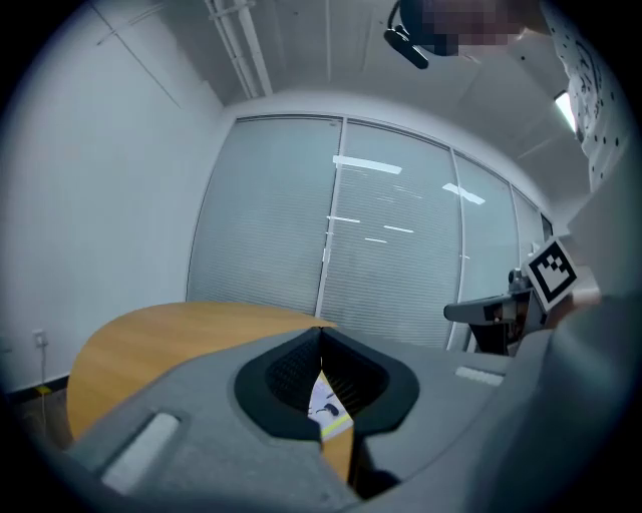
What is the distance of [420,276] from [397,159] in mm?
975

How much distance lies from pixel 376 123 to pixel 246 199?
1.370 meters

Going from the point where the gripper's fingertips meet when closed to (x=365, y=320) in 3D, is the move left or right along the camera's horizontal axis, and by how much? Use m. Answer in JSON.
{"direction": "right", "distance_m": 0.301}

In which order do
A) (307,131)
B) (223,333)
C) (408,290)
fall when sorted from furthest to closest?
1. (307,131)
2. (408,290)
3. (223,333)

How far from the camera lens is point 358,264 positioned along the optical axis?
39.68 inches

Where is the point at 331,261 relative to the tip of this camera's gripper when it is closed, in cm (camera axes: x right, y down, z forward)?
(6.6, -0.7, 90.3)

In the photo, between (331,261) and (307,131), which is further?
(307,131)

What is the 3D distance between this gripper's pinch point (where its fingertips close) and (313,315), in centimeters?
94.2

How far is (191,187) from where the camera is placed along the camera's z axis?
1050 mm

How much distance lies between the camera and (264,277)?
3.334ft

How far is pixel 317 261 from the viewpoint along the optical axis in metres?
1.019

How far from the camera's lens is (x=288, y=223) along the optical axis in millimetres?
1049

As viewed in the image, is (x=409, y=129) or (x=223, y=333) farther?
(x=409, y=129)

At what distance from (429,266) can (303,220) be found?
0.998 metres

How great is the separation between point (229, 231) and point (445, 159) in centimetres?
207.4

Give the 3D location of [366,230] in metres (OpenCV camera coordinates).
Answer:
(0.323, -0.163, 1.029)

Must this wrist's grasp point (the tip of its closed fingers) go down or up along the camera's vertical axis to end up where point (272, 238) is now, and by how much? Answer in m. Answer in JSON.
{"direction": "up", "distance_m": 0.161}

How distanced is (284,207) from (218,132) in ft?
4.048

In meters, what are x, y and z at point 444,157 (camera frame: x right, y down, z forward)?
(1.224, -0.952, 1.087)

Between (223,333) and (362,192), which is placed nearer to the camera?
(223,333)

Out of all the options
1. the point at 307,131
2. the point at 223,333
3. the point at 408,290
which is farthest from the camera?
the point at 307,131

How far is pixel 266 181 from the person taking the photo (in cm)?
108.6

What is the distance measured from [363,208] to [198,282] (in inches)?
55.93

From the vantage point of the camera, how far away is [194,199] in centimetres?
105.6

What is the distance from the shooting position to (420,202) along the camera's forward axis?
1.043m

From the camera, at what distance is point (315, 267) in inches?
39.95

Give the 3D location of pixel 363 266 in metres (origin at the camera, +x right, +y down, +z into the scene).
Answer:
(0.293, 0.081, 1.006)
